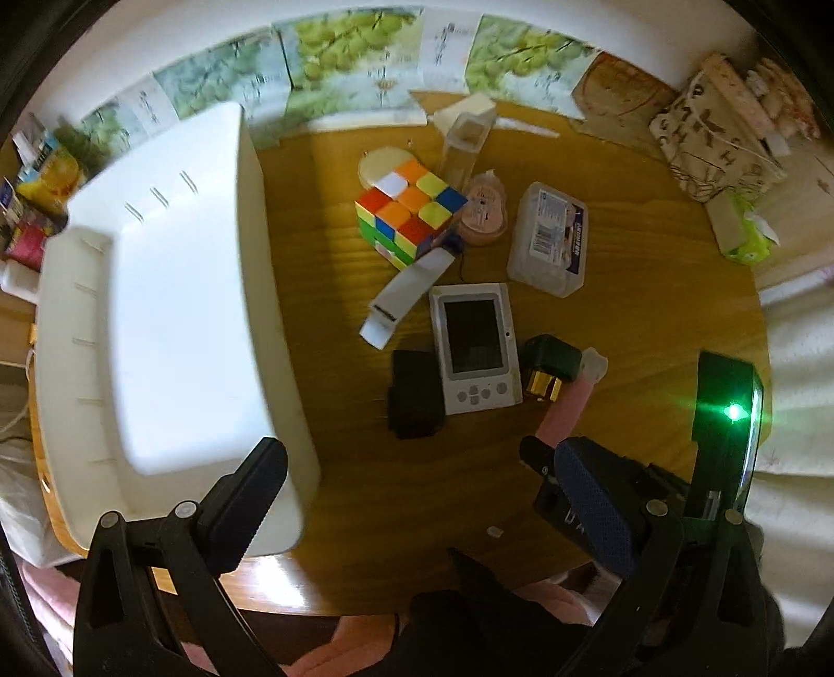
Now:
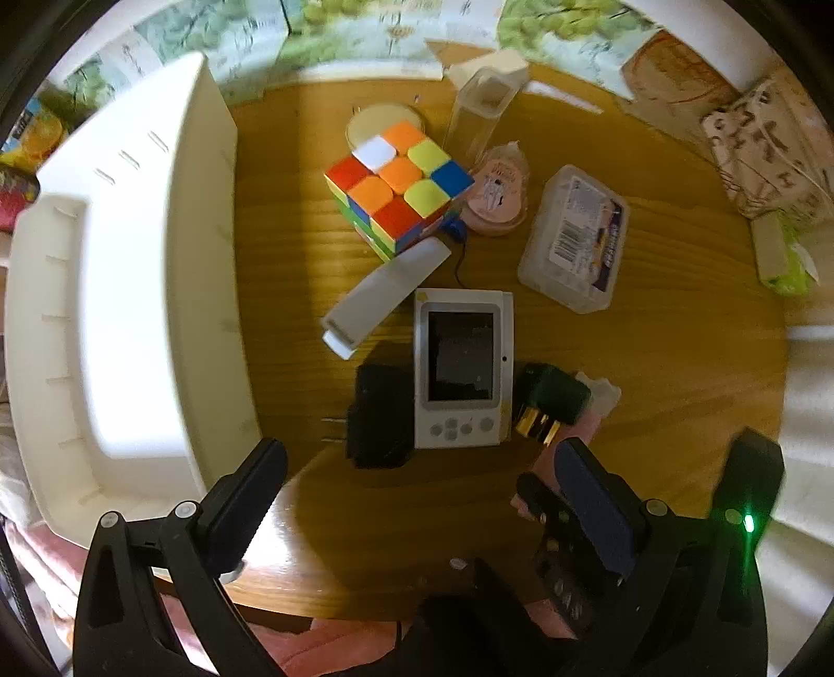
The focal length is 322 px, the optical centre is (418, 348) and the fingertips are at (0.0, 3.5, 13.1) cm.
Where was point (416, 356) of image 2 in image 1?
[438, 338]
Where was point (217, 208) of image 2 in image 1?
[261, 233]
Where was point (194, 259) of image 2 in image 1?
[254, 269]
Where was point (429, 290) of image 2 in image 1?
[442, 287]
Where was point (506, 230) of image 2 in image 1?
[493, 238]
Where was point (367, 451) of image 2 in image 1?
[406, 423]
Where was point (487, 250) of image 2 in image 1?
[481, 256]
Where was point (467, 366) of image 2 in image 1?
[479, 343]
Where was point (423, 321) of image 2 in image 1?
[440, 310]
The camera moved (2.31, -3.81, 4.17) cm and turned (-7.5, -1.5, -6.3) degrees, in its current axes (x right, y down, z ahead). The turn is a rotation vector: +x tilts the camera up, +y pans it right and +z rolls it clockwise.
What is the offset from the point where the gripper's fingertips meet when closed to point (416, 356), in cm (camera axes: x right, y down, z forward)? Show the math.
Same point in image 1: (438, 338)
Lens distortion: small
Without the rotation = (438, 338) rotated by (7.5, 1.5, 6.3) degrees = (450, 298)
Shift in y = 298 - 356 = -58 px
Pixels from centre = 298 - 348 = -50 px
Depth = (focal length * move down - pixels from centre * move ahead) / shift = (322 * (-3.81) - (-50) * 4.17) / (-58) = (-1226.82 - (-208.5)) / (-58) = -1018.32 / (-58) = 17.6 cm
Right of the camera = (x - centre x) * depth / focal length = (416 - 418) * 17.6 / 322 = -0.1 cm
Down from the camera = (y - centre y) * depth / focal length = (356 - 348) * 17.6 / 322 = 0.4 cm
From the fingertips = (right, down, depth) - fingertips = (-0.1, 0.4, 17.6) - (0.0, 3.5, 13.1) = (-0.1, -3.1, 4.5) cm
Between the fingers? no
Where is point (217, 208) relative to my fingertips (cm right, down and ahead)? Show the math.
Same point in image 1: (261, 233)
Lens distortion: too large to triangulate
Depth ~ 15.6 cm
Right of the camera ~ -12.4 cm
Down from the camera ~ -8.7 cm
From the fingertips = (right, down, depth) - fingertips = (-12.4, -8.7, 15.6) - (0.0, 3.5, 13.1) = (-12.4, -12.2, 2.5) cm
Between the fingers? no
